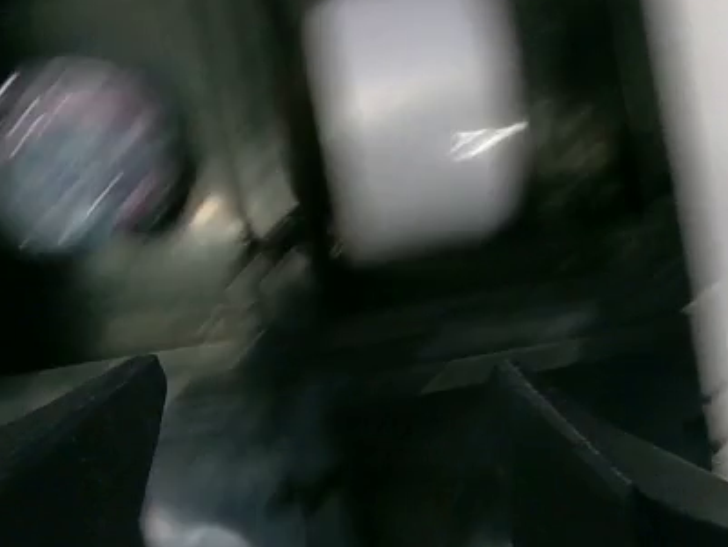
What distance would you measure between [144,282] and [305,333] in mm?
82

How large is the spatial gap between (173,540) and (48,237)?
12.0cm

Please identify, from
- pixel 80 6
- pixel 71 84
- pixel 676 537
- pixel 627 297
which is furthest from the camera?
pixel 80 6

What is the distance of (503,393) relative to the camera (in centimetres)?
13.7

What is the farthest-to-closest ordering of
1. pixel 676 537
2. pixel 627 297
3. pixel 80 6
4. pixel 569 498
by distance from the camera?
1. pixel 80 6
2. pixel 627 297
3. pixel 569 498
4. pixel 676 537

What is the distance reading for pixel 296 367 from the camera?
20.5 cm

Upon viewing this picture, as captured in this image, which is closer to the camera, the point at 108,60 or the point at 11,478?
the point at 11,478

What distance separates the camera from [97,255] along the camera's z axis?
0.257m

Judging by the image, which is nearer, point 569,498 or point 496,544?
point 569,498

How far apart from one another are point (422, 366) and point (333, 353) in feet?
0.086

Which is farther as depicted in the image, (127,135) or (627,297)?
(127,135)

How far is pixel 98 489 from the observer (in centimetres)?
11.4

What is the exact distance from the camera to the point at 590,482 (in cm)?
8.8

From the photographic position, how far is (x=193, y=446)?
20.4 cm

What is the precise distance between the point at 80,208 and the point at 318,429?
112 millimetres

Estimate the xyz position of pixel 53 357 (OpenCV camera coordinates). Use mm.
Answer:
(-115, 31, 260)

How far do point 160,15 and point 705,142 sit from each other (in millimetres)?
207

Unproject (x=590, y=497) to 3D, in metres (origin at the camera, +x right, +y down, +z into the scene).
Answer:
(0.028, 0.028, 0.088)

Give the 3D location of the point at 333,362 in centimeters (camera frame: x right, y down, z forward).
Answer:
(-0.9, 2.6, 20.5)

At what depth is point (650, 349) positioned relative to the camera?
200 millimetres

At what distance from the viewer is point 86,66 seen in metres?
0.259

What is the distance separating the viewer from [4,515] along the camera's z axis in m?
0.084

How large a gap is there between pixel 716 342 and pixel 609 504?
220 millimetres
